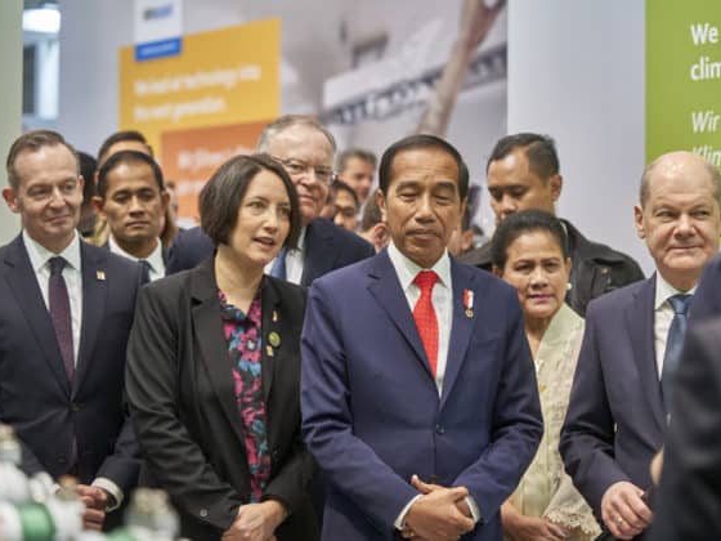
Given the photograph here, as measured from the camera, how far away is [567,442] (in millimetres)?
3260

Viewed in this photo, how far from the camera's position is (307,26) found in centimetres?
788

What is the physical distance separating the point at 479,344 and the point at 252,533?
791 mm

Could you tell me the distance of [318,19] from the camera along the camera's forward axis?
7.81 metres

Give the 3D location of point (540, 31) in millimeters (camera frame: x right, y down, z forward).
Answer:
(814, -1083, 5366)

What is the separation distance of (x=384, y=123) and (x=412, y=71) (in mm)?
405

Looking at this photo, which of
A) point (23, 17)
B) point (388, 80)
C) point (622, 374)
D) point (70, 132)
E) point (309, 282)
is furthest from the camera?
point (70, 132)

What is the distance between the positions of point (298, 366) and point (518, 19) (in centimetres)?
264

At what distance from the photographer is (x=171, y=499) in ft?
10.8

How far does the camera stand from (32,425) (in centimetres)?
349

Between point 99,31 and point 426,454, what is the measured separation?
667cm

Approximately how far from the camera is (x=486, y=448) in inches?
123

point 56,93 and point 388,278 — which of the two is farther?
point 56,93

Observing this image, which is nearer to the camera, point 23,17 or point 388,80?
point 23,17

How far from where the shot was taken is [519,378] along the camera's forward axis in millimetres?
3222

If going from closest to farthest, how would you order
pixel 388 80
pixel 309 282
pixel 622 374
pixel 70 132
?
pixel 622 374, pixel 309 282, pixel 388 80, pixel 70 132

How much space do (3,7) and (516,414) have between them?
3.87 meters

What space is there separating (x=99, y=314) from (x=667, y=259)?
1.69m

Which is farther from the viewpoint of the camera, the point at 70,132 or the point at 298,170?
the point at 70,132

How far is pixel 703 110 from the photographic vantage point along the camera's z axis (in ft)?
15.8

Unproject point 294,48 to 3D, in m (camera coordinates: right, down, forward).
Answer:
(-0.44, -1.49, 7.95)

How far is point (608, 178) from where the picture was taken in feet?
16.9

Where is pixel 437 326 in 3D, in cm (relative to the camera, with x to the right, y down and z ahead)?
(21, 15, 318)
